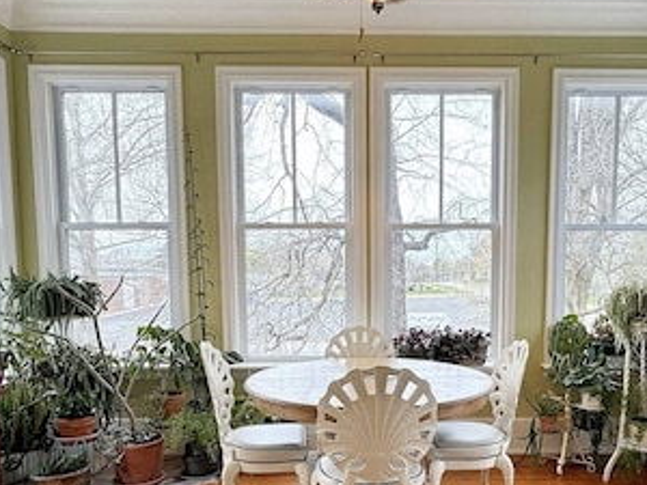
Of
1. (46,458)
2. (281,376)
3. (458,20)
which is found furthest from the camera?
(458,20)

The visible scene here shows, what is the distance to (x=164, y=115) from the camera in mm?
4055

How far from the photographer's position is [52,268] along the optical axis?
4.03 meters

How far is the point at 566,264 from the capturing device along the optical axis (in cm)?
384

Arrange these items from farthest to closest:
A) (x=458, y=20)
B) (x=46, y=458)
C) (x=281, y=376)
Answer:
(x=458, y=20) > (x=46, y=458) > (x=281, y=376)

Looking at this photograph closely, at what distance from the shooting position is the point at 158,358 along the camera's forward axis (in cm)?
367

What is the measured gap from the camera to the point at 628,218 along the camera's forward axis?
384cm

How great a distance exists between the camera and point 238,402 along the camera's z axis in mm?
3613

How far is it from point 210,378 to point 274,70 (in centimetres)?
210

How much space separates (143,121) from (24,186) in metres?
0.84

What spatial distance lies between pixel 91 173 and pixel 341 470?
2759 millimetres

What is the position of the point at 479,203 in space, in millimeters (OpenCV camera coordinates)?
(1028, -226, 3932)

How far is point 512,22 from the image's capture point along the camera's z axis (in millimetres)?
3864

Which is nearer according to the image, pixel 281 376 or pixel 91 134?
pixel 281 376

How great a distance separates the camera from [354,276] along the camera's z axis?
154 inches

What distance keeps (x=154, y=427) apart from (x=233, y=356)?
2.11ft

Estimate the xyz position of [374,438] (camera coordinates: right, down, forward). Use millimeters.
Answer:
(185, 707, 2070)

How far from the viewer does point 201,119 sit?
4.01m

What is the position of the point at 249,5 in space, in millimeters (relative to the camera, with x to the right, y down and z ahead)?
(-419, -1375, 3931)

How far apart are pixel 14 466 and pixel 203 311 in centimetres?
138

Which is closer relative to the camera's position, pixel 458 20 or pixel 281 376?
pixel 281 376

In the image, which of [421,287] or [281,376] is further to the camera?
[421,287]

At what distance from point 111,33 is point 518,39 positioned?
2498 mm
